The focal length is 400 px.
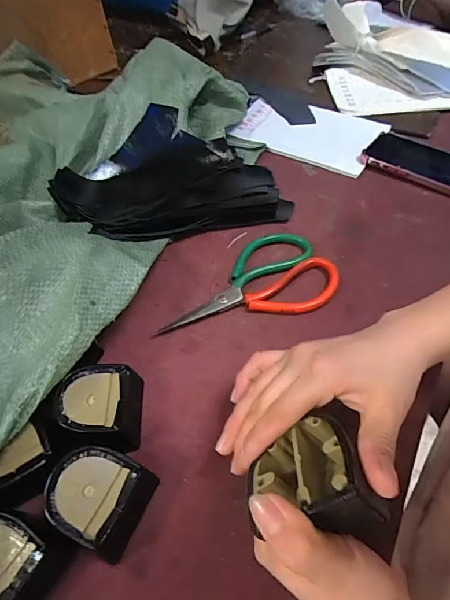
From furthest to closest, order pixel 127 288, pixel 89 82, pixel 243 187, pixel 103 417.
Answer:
pixel 89 82
pixel 243 187
pixel 127 288
pixel 103 417

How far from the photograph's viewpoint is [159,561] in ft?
0.921

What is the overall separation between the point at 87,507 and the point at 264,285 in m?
0.252

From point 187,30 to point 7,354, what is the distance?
29.80 inches

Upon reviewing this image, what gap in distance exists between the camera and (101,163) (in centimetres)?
52.5

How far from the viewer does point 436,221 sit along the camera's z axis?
479 millimetres

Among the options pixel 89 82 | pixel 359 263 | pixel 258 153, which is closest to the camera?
pixel 359 263

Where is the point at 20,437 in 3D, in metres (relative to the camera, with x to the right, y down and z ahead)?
(-0.152, 0.103, 0.301)

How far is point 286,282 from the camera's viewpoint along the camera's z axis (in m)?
0.423

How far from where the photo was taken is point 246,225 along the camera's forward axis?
0.481m

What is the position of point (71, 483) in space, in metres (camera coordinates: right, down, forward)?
(-0.106, 0.126, 0.278)

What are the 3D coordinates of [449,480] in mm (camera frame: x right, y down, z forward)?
(226, 182, 407)

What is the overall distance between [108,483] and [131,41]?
942 millimetres

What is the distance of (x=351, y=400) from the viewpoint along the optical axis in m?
0.247

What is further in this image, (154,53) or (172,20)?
(172,20)

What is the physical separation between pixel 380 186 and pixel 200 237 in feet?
0.791

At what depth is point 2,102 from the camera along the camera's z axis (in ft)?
1.909

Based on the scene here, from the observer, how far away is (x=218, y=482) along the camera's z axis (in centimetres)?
30.9

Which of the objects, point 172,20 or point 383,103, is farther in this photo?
point 172,20

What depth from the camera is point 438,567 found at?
1.187 ft

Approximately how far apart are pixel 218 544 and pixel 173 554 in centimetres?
3.2

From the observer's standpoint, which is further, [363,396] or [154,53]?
[154,53]

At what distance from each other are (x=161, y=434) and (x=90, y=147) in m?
0.378
